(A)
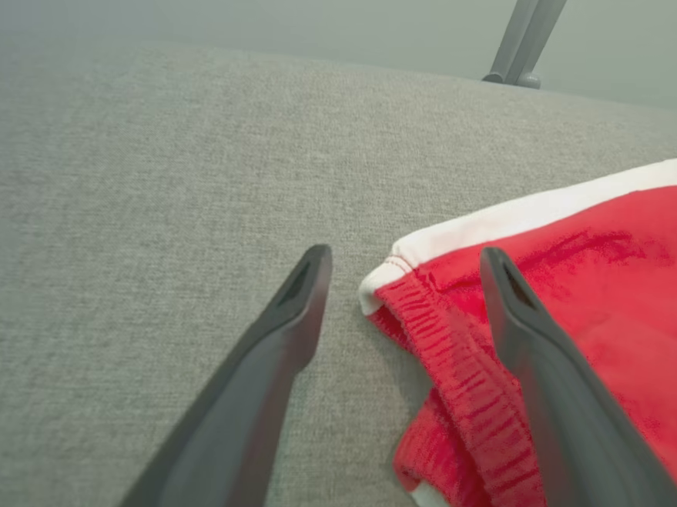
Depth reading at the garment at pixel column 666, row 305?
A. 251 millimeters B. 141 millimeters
B
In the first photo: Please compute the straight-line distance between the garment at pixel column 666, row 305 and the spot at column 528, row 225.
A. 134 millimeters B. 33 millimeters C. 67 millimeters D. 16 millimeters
C
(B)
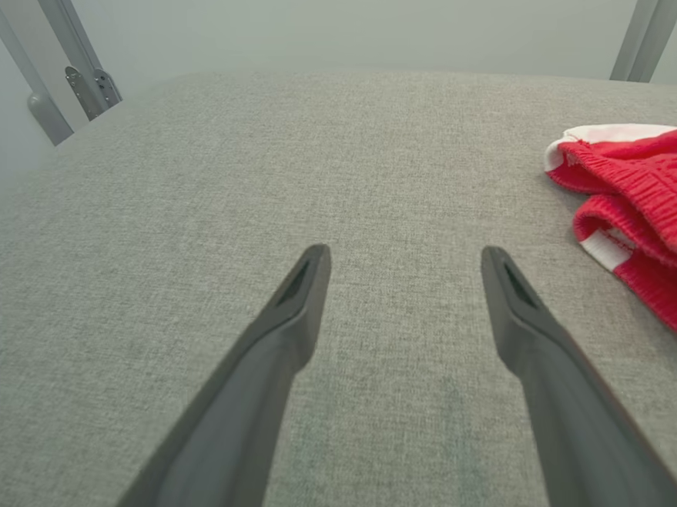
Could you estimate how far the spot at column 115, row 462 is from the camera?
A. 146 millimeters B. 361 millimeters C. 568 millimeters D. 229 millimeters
A
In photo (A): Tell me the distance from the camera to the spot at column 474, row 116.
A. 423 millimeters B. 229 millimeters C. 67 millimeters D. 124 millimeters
B
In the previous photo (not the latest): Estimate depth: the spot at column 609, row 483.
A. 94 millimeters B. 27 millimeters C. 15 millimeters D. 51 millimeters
D
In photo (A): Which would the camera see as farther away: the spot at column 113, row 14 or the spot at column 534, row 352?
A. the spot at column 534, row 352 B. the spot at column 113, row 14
B
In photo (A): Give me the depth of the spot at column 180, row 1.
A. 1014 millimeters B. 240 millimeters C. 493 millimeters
C
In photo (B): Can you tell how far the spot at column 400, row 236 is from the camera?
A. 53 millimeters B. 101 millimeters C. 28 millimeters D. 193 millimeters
D
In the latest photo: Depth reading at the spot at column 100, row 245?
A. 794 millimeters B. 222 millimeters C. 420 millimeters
B
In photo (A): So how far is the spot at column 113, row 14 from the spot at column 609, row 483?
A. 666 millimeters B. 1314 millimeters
A
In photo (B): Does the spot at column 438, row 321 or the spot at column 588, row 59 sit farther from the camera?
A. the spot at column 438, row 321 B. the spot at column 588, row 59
B
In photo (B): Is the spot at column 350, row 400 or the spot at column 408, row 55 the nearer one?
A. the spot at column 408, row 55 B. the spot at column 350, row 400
B
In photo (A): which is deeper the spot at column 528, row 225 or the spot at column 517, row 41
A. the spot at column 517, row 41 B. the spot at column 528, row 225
A
